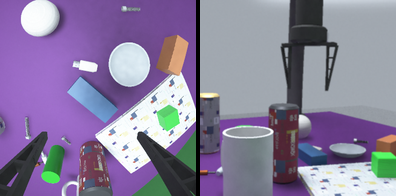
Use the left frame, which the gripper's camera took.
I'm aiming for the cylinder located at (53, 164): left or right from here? Left for the cylinder located at (53, 164).
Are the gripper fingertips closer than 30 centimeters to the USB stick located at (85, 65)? Yes.
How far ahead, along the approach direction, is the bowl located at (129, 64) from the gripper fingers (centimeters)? 14.7 centimeters or so.
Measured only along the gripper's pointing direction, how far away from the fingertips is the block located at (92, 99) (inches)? 5.1 inches or so.
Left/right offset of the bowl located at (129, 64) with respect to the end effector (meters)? That's 0.079 meters to the right.
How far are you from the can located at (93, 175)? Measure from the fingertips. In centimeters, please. 11.0 centimeters.
